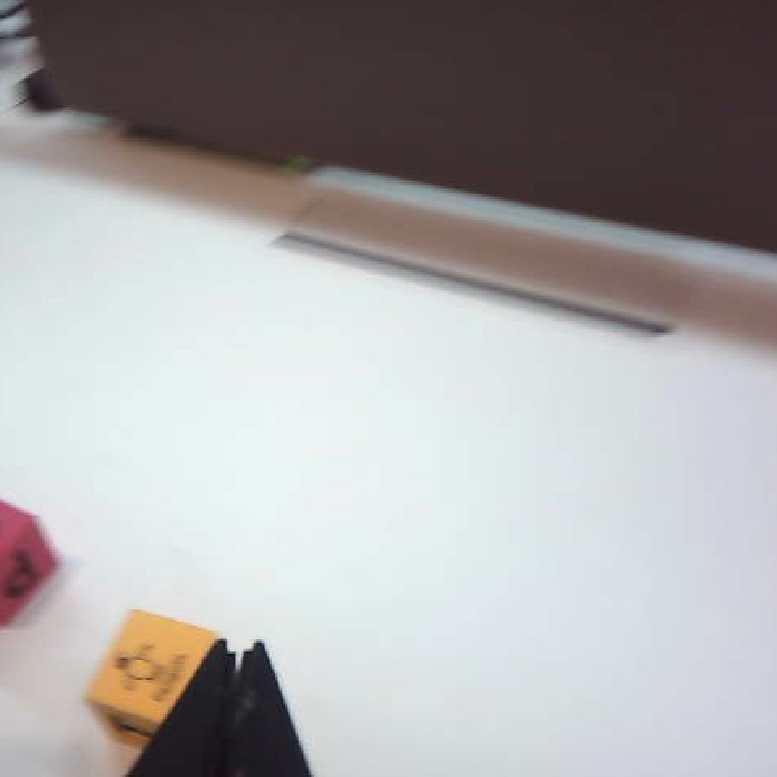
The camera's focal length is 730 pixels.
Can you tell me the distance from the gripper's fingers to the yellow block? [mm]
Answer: 299 mm.
